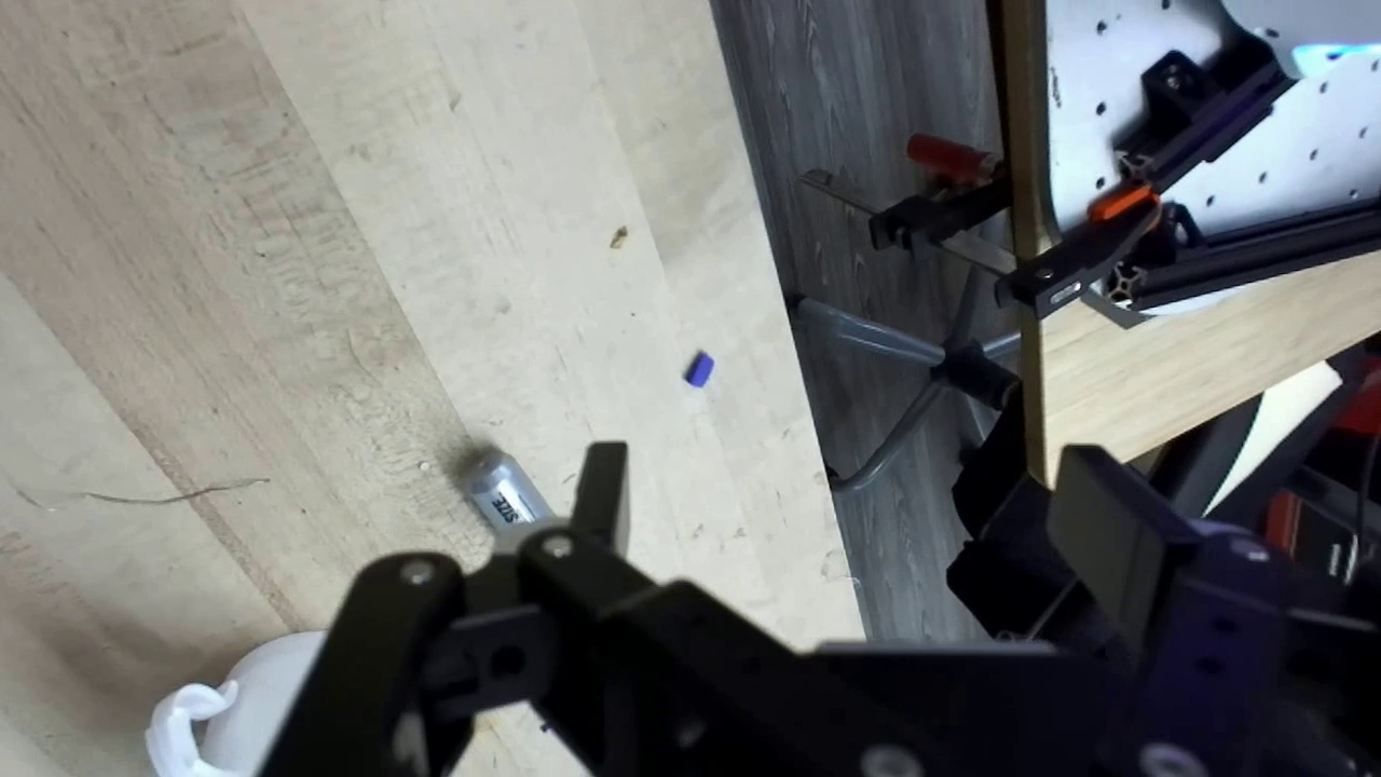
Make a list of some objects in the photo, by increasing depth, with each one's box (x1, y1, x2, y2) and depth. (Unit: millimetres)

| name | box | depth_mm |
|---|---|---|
| white cup | [146, 631, 326, 777] | 271 |
| silver battery | [462, 449, 555, 533] | 293 |
| white perforated board | [1047, 0, 1381, 234] | 463 |
| metal stool base | [790, 267, 1020, 493] | 1408 |

